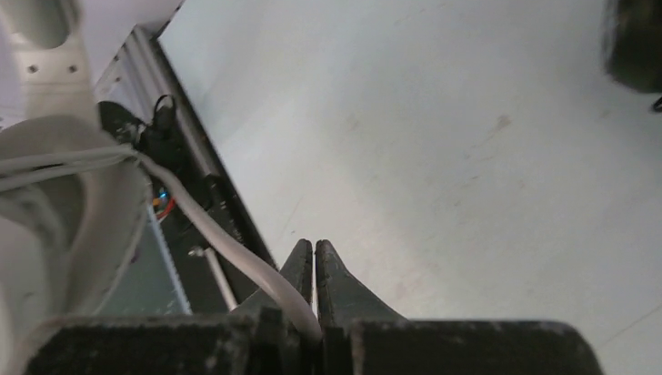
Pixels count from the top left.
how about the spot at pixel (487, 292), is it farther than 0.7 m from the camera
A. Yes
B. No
B. No

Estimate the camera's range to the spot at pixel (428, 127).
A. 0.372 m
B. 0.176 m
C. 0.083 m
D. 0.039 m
A. 0.372 m

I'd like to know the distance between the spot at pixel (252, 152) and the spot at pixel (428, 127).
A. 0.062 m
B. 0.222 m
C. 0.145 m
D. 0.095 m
B. 0.222 m

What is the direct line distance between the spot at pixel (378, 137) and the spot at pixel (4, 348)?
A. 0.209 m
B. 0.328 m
B. 0.328 m

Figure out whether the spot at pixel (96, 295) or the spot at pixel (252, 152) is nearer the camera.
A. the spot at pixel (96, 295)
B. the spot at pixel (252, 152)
A. the spot at pixel (96, 295)

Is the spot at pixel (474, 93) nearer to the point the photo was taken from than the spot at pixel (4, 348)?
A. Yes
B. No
B. No

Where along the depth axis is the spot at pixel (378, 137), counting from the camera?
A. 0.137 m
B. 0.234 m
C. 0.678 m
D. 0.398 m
D. 0.398 m

